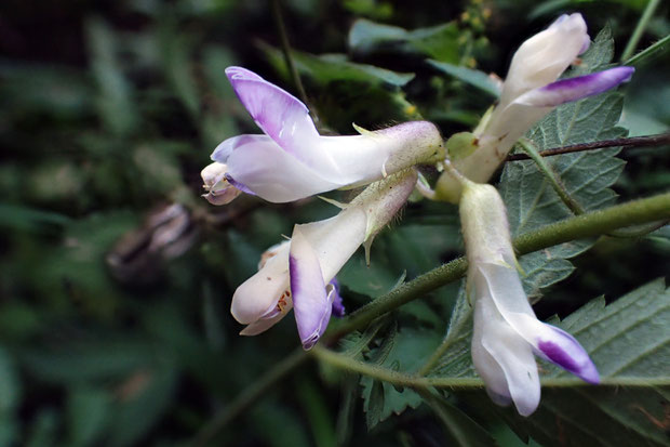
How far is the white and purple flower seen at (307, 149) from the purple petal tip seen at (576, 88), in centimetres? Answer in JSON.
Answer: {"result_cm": 2.0}
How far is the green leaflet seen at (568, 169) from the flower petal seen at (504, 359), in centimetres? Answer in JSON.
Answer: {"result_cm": 2.6}
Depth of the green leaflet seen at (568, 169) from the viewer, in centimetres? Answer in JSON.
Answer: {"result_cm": 8.7}
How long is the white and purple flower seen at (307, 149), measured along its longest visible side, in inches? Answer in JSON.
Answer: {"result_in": 0.6}
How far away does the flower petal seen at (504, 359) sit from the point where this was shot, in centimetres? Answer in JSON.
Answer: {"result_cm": 6.7}
